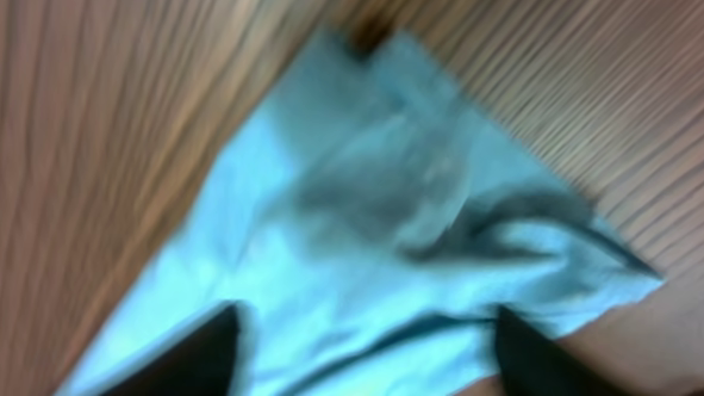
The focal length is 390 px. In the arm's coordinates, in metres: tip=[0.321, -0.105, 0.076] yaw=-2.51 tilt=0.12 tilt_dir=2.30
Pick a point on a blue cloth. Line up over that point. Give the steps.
Blue cloth: at (381, 222)
Going straight down, the gripper lands at: (364, 159)
Offset right in the image ≈ 0.008 m
Offset up in the image ≈ -0.033 m
Image right, in the arm's axes = (cos(yaw), sin(yaw)) = (cos(-2.51), sin(-2.51)) = (-0.807, -0.590)
Image up, in the arm's axes = (-sin(yaw), cos(yaw)) = (0.590, -0.807)
Move = offset right * image right + offset up * image up = 0.008 * (-0.807, -0.590) + (-0.033) * (0.590, -0.807) = (-0.026, 0.022) m
Target = tip + move = (0.321, -0.105) + (-0.026, 0.022) = (0.295, -0.083) m
Distance to move = sqrt((-0.026)^2 + 0.022^2) = 0.034 m
Lined up before moving (within 0.02 m)? 0.034 >= 0.02, so no
